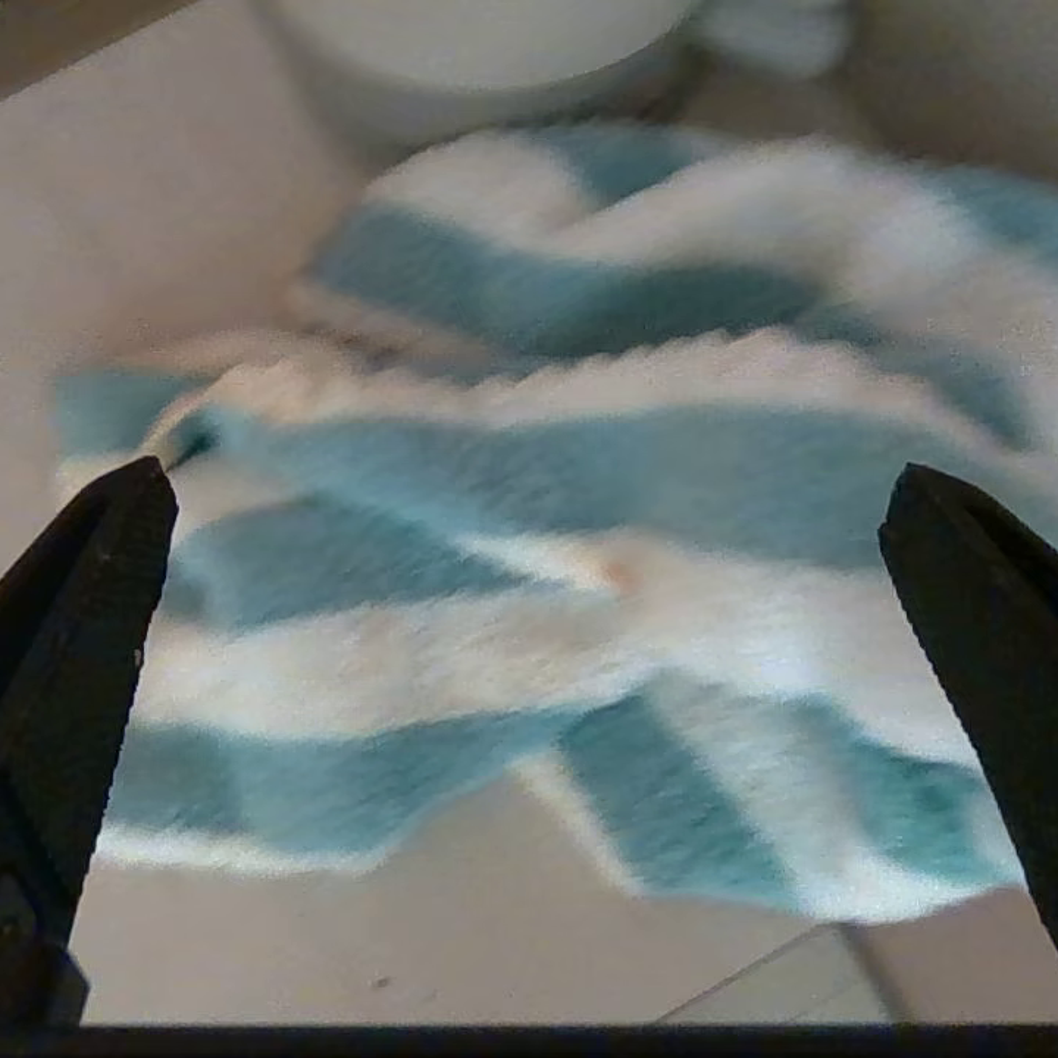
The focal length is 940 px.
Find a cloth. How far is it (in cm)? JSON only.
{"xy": [634, 484], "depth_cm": 19.8}
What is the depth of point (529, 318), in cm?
24.3
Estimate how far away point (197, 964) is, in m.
0.25
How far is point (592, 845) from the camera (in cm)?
24.2
